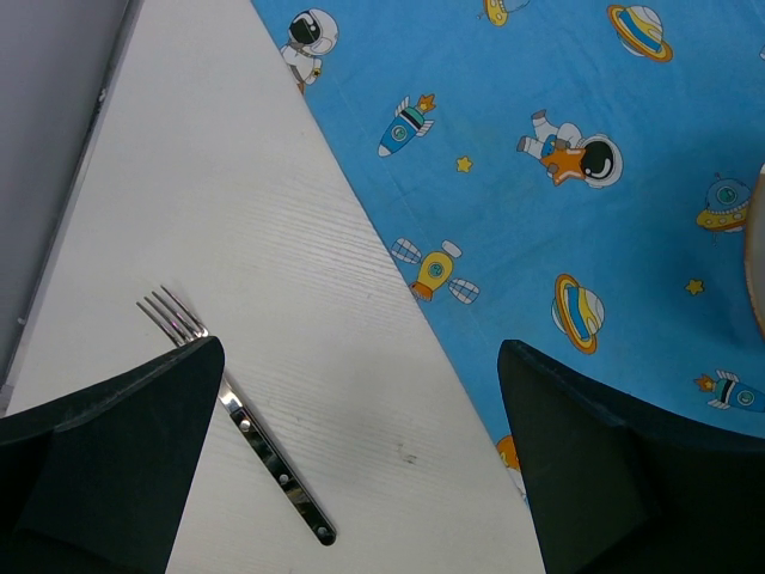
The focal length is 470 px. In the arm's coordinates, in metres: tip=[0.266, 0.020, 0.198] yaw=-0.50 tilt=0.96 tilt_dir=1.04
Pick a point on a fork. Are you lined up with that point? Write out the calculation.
Fork: at (165, 310)
Where the gripper would land, going straight down: (357, 337)
Offset right in the image ≈ -0.138 m
Offset up in the image ≈ 0.018 m
Image right, in the arm's axes = (cos(yaw), sin(yaw)) = (cos(-0.50), sin(-0.50)) = (0.878, -0.479)
Image up, in the arm's axes = (-sin(yaw), cos(yaw)) = (0.479, 0.878)
Move = offset right × image right + offset up × image up = -0.138 × (0.878, -0.479) + 0.018 × (0.479, 0.878) = (-0.113, 0.082) m
Goal = tip + move = (0.266, 0.020) + (-0.113, 0.082) = (0.153, 0.102) m
Distance to move = √((-0.113)² + 0.082²) = 0.140 m
Lined up (within 0.02 m)? 0.140 ≥ 0.02, so no
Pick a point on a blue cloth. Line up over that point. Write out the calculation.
Blue cloth: at (575, 140)
Where the gripper would land, going straight down: (357, 337)
Offset right in the image ≈ 0.157 m
Offset up in the image ≈ 0.144 m
Image right, in the arm's axes = (cos(yaw), sin(yaw)) = (cos(-0.50), sin(-0.50)) = (0.878, -0.479)
Image up, in the arm's axes = (-sin(yaw), cos(yaw)) = (0.479, 0.878)
Move = offset right × image right + offset up × image up = 0.157 × (0.878, -0.479) + 0.144 × (0.479, 0.878) = (0.207, 0.051) m
Goal = tip + move = (0.266, 0.020) + (0.207, 0.051) = (0.473, 0.071) m
Distance to move = √(0.207² + 0.051²) = 0.213 m
Lined up before moving (within 0.02 m)? 0.213 ≥ 0.02, so no
